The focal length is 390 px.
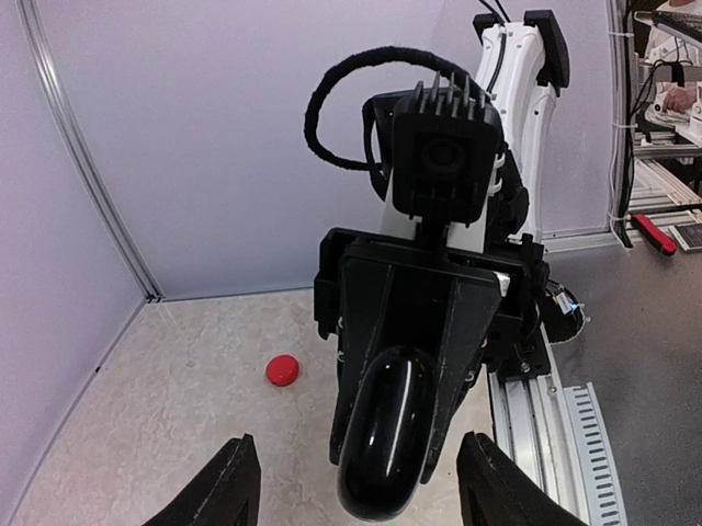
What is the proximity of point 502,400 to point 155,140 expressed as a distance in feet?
2.363

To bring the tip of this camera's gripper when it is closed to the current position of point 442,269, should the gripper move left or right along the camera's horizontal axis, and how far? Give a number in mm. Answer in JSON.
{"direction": "right", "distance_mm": 36}

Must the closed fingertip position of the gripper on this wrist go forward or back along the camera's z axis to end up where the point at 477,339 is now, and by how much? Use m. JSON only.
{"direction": "forward", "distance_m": 0.040}

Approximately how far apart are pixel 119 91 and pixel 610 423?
92.6 cm

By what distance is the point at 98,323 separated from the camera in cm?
69.5

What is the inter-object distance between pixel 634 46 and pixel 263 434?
778 mm

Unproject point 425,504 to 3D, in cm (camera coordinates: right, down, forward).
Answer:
(7.5, 24.7, 34.0)

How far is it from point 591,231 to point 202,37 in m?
0.765

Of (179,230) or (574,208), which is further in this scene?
(179,230)

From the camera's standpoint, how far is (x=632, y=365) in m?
0.391

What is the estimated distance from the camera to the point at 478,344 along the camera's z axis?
13.4 centimetres

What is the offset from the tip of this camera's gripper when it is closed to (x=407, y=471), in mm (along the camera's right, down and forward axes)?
(12, 0, -9)

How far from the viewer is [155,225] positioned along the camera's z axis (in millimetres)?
764

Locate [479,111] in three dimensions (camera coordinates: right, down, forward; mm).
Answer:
(39, -47, 109)

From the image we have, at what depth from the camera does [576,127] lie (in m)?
0.536

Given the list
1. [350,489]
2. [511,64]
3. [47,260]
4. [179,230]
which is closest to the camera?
[350,489]

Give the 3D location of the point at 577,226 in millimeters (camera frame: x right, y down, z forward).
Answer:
(418, -69, 636)

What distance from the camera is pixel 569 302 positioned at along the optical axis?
0.500m

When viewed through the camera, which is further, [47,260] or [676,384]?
[47,260]

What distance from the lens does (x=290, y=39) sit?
1.722 feet

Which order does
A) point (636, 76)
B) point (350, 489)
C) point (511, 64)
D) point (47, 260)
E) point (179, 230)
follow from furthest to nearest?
1. point (179, 230)
2. point (47, 260)
3. point (636, 76)
4. point (511, 64)
5. point (350, 489)

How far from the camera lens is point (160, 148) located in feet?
2.159

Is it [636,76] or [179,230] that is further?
[179,230]

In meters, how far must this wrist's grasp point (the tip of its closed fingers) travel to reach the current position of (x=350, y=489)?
0.011

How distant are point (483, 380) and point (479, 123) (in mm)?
410

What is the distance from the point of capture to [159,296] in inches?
34.54

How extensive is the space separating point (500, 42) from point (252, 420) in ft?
1.777
